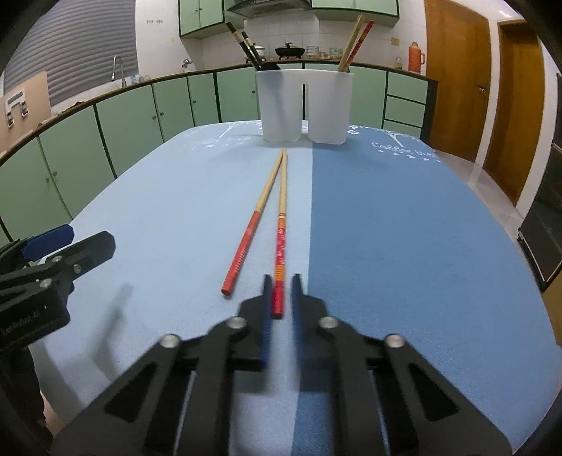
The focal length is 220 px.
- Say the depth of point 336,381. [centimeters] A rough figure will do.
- I'd estimate 5cm.
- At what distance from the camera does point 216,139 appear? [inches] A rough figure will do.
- It's 14in away.
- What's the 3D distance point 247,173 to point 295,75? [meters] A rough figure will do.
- 0.17m or so.
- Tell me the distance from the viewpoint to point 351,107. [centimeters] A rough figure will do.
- Estimated at 162cm.
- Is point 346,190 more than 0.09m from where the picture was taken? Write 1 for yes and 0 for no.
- 1
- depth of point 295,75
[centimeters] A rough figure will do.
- I'd estimate 26cm.
